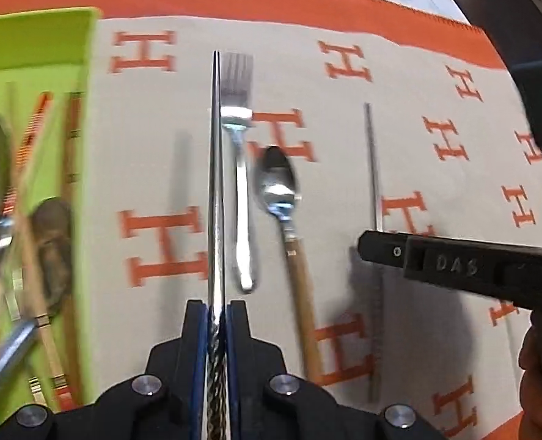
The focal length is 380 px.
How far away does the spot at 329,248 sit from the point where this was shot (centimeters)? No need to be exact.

approximately 24 cm

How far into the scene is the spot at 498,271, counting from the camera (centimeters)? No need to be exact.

approximately 13 cm

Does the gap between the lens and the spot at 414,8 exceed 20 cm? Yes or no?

yes

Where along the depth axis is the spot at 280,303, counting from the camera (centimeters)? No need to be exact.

approximately 22 cm

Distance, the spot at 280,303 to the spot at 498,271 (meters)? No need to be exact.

approximately 0.13 m

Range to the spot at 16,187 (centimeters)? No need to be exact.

approximately 18 cm

